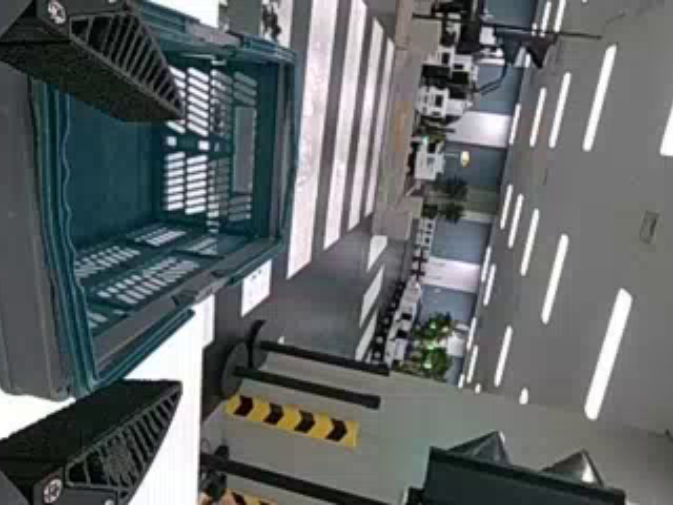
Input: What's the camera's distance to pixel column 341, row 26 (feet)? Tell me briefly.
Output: 11.6ft or so.
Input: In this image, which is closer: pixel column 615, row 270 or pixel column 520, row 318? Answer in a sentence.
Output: That would be pixel column 615, row 270.
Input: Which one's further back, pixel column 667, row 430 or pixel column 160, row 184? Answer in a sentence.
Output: Pixel column 667, row 430 is the more distant one.
